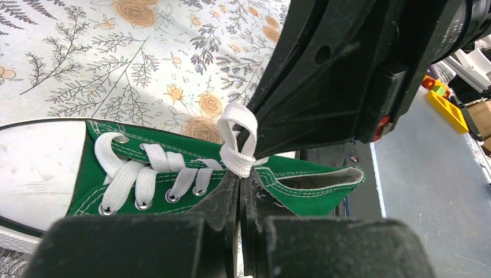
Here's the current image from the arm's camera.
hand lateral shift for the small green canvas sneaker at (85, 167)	Left: 8.9 cm.
